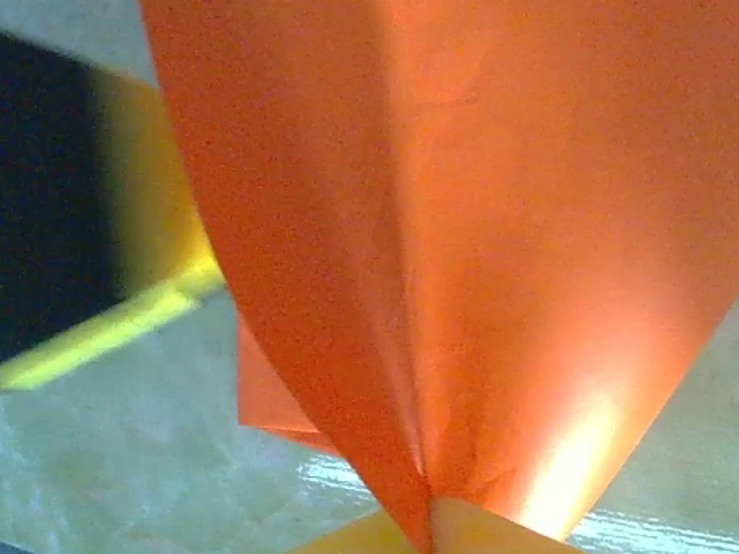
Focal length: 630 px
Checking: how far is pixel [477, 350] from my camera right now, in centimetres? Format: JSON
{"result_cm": 18.9}

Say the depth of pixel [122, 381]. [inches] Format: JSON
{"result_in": 10.7}

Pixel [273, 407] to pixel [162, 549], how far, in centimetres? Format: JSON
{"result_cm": 8.9}

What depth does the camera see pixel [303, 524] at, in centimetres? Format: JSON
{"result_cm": 23.8}

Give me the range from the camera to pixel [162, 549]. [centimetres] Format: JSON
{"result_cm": 26.8}

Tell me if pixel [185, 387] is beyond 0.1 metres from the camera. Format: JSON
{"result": true}

